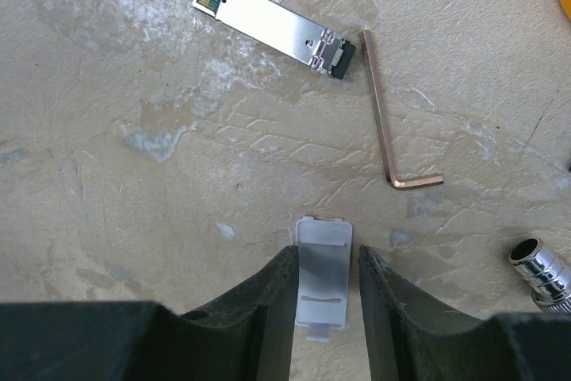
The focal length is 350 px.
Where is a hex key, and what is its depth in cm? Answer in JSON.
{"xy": [432, 180], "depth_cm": 13.5}
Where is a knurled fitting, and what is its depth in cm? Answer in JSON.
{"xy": [565, 287], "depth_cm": 13.1}
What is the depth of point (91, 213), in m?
0.155
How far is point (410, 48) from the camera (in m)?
0.123
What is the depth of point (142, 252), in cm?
16.0
